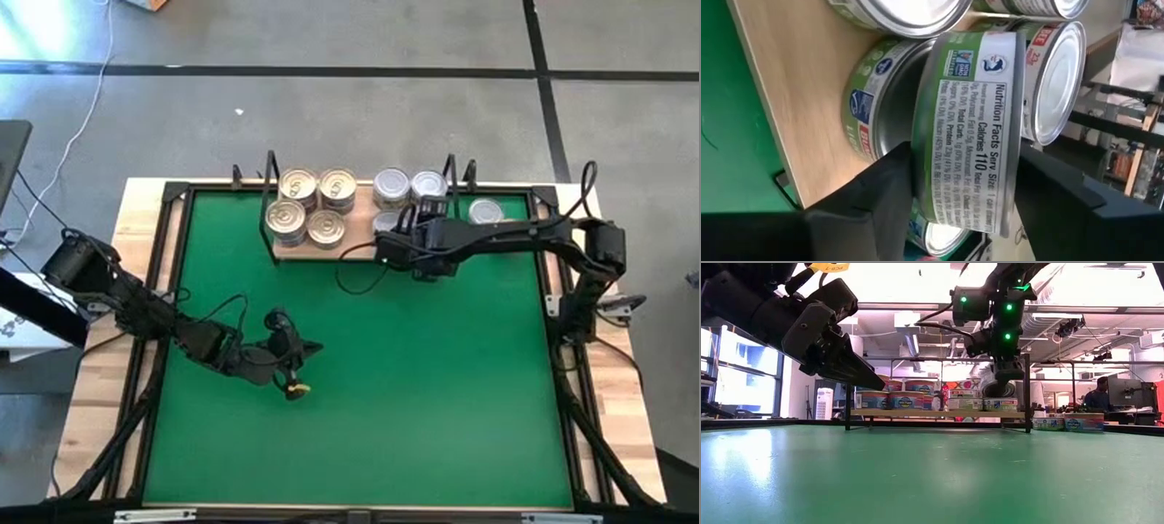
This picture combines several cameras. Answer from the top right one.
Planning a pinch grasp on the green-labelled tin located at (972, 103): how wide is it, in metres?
0.034 m
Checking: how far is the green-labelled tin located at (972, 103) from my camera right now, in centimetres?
9.1 cm
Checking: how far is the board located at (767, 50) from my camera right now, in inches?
4.7 in
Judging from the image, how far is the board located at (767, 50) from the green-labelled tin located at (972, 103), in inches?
3.6 in
